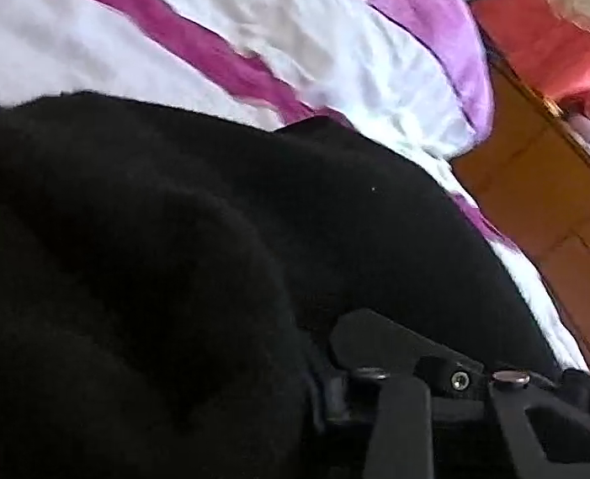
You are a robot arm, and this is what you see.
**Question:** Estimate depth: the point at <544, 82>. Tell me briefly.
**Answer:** Around 2.18 m.

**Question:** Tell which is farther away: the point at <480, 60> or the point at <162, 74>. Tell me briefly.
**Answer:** It's the point at <480, 60>.

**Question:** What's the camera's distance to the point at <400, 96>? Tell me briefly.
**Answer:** Approximately 1.05 m.

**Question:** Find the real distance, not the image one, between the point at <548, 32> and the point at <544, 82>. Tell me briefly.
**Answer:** Estimated: 0.28 m.

